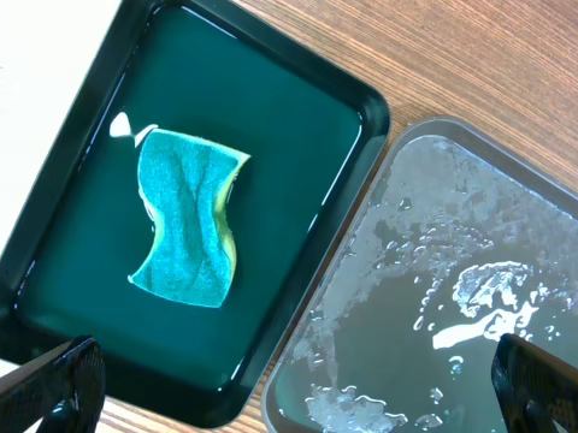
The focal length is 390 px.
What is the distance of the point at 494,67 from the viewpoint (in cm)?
31.7

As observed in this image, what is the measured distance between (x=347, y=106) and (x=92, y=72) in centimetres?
17.5

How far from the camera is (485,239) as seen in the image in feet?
1.099

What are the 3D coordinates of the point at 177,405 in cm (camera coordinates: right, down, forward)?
(-8.4, 14.2, 29.4)

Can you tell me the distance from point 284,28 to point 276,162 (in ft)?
0.327

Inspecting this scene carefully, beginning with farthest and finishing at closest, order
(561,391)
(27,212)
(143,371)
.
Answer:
(143,371)
(27,212)
(561,391)

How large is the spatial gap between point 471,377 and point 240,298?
0.747 ft

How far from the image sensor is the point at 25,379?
73 mm

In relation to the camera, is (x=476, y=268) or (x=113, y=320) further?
(x=476, y=268)

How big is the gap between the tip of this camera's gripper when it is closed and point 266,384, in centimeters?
24.6

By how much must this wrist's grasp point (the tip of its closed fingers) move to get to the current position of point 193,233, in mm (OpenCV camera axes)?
(-66, -22, 171)

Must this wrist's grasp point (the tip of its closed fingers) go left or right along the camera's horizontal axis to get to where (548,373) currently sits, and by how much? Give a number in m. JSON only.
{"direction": "right", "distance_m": 0.049}

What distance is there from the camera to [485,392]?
0.359 m

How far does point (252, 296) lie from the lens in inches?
12.22

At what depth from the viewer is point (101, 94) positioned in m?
0.262

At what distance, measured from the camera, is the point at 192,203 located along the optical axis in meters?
0.263

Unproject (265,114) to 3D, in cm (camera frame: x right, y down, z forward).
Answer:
(-1.7, -7.6, 29.2)

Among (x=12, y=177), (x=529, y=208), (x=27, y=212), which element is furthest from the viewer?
(x=529, y=208)

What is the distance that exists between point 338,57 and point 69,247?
244mm

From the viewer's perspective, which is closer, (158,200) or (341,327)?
(158,200)

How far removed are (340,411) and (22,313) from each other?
0.865ft

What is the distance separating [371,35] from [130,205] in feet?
0.729

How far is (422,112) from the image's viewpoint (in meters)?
0.313

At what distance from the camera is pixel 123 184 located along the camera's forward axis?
0.932 feet

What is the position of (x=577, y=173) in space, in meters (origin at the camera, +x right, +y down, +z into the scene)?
(0.262, -0.039, 0.344)

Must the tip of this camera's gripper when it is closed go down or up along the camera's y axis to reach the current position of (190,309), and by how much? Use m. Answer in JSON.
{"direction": "down", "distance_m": 0.038}
